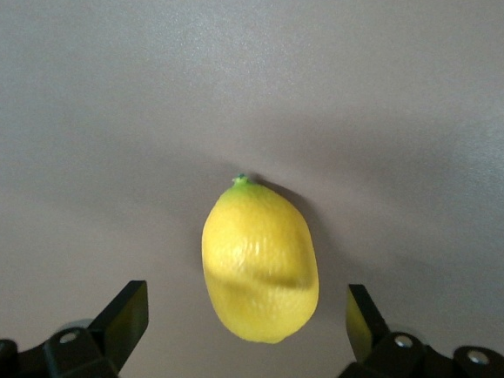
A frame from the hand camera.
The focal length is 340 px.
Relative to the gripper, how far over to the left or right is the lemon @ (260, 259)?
Just about 0.006 m to the right.
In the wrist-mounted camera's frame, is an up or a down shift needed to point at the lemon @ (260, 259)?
Move up in the image.
